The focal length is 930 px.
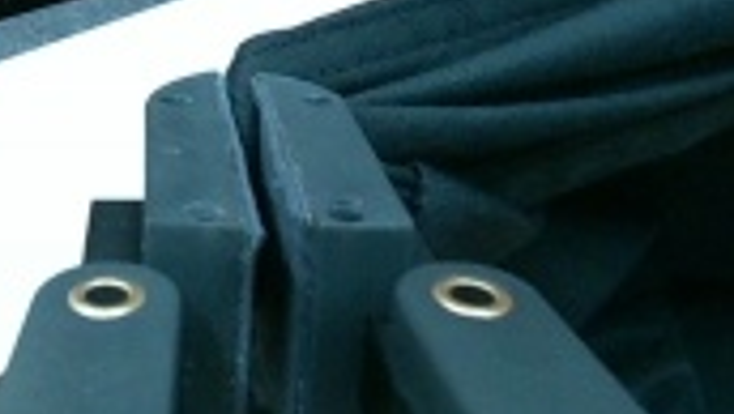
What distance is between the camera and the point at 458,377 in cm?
6.6

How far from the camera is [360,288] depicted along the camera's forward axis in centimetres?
8.0

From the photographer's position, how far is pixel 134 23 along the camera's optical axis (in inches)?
18.14

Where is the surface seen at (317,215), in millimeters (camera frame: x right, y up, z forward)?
(-4, -1, 79)

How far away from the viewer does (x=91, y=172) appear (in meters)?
0.39

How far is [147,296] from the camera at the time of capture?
0.231ft

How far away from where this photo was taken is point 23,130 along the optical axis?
40.9 centimetres

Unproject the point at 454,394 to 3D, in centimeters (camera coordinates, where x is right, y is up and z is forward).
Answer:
(0.5, -1.2, 6.5)

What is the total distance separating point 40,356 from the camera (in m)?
0.06

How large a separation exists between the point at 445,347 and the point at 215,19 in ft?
1.36

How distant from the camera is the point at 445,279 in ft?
0.26

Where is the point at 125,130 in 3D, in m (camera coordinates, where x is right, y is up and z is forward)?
(-0.108, 0.034, 0.408)

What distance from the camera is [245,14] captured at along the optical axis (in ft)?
1.52
